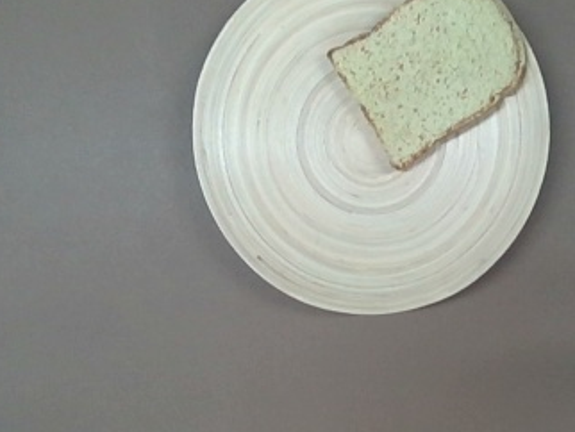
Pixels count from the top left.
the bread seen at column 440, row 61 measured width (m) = 0.142
